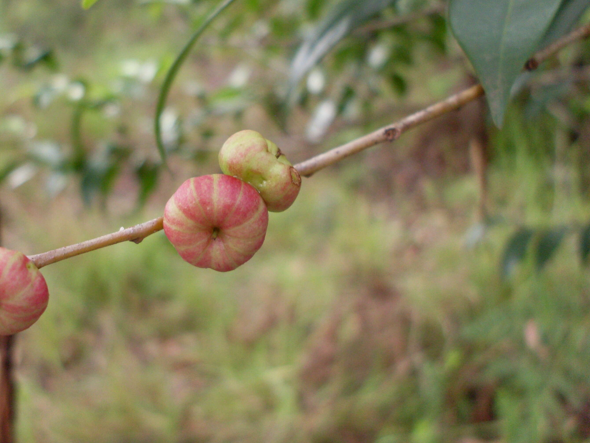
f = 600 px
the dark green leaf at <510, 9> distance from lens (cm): 10.1
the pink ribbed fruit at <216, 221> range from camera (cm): 8.5
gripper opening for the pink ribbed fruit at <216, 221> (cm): 1.5
